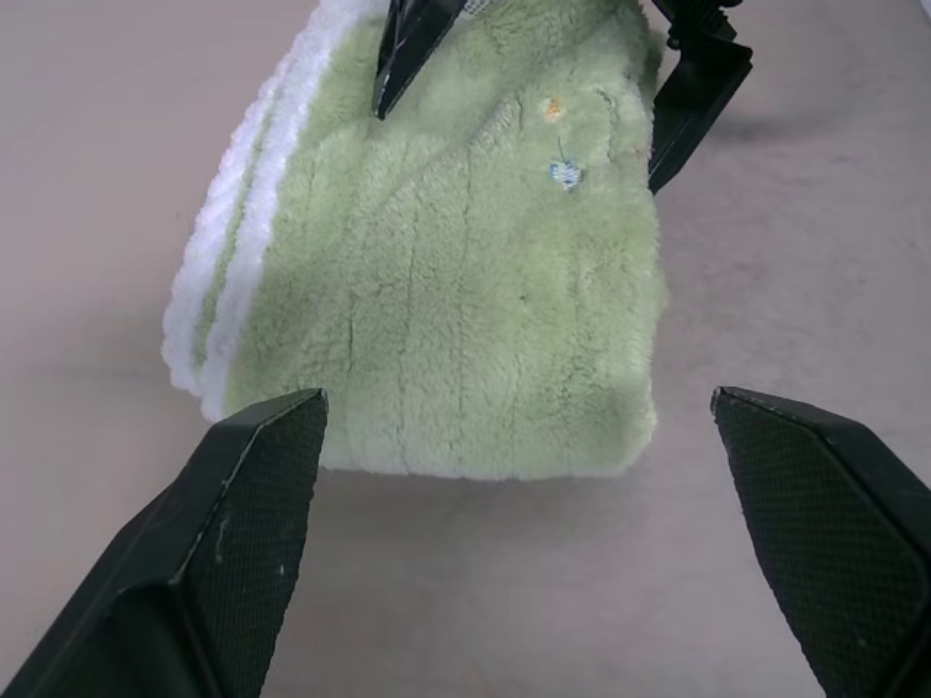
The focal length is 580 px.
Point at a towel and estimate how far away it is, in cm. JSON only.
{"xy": [441, 265], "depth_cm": 13.4}
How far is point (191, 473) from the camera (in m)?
0.069
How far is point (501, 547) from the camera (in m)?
0.143
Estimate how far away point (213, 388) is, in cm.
13.9
